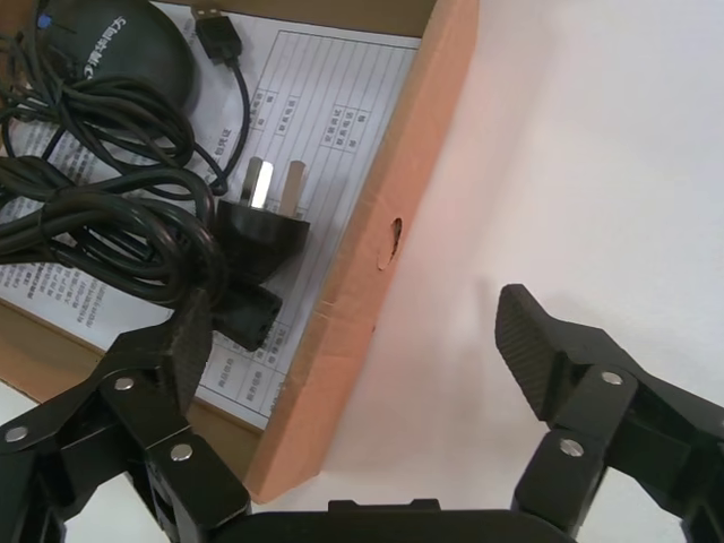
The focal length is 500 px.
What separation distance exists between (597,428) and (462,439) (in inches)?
3.34

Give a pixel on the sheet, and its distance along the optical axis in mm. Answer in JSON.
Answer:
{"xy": [342, 102], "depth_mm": 190}

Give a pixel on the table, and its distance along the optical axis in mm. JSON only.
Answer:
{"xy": [636, 171], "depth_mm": 165}

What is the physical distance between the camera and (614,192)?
16.6 centimetres

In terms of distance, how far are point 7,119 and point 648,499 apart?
0.985 feet

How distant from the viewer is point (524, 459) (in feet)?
0.539

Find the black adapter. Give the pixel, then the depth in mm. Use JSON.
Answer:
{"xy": [117, 45], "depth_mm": 181}

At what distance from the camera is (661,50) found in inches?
6.57

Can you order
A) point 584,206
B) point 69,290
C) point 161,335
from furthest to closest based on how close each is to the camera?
1. point 69,290
2. point 584,206
3. point 161,335

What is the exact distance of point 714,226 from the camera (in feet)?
0.521

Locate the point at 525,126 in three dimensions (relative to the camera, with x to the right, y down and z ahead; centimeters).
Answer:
(5.6, -5.0, 17.4)

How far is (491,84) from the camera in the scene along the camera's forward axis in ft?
0.585

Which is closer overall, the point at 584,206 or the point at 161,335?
the point at 161,335

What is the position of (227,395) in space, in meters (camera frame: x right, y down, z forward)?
(-0.052, 0.048, 0.187)

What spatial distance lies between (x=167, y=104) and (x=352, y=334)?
0.358 feet

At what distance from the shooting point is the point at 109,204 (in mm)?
162

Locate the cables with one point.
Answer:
(92, 215)

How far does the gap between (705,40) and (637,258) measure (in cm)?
7.3

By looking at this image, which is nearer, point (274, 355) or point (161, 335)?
point (161, 335)

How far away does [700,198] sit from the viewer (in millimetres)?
160

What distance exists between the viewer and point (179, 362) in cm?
11.7
